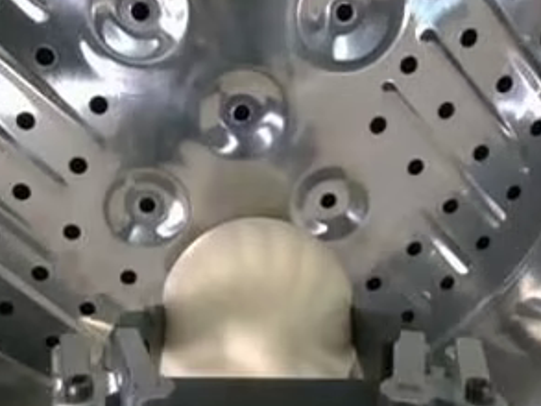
**Question:** How far off is point (24, 255) from whoever took this picture? Tell me briefly.
**Answer:** 9.3 inches from the camera.

**Question:** How far off is the perforated tray located at (240, 58) from whoever took this picture? Tell me briefly.
**Answer:** 8.6 inches from the camera.

**Question:** How far off is point (375, 39) from whoever took this picture? Tell me briefly.
**Answer:** 8.8 inches from the camera.

**Question:** How far off is point (115, 170) from whoever took this picture? Tell me briefly.
**Answer:** 8.9 inches from the camera.

**Question:** How far off is point (517, 98) from whoever took this picture? Tell me briefly.
**Answer:** 9.4 inches from the camera.

**Question:** How far off is point (298, 19) from whoever took this picture? Tell me briefly.
**Answer:** 8.5 inches from the camera.

**Question:** How far does point (375, 39) sit from the perforated tray located at (240, 58)? Tell me briefly.
**Answer:** Around 1.9 inches, point to point.

